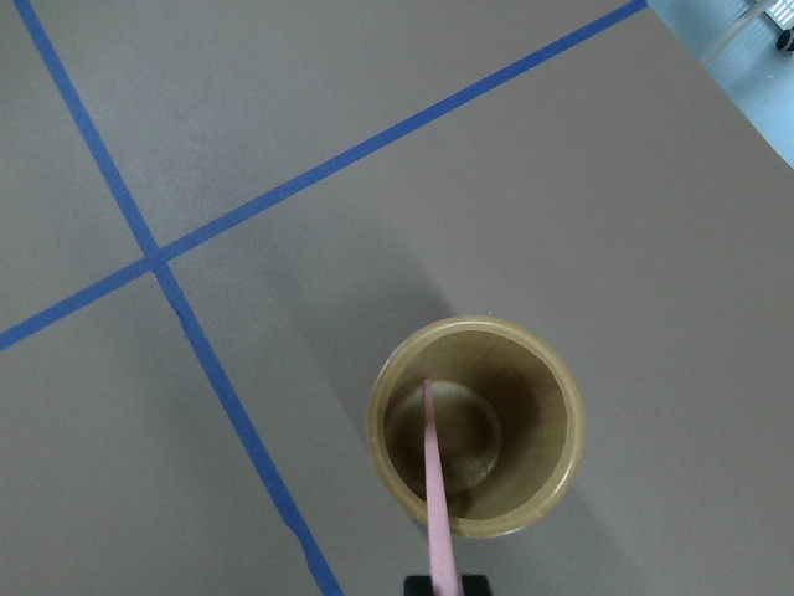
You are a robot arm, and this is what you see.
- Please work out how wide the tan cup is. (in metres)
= 0.082
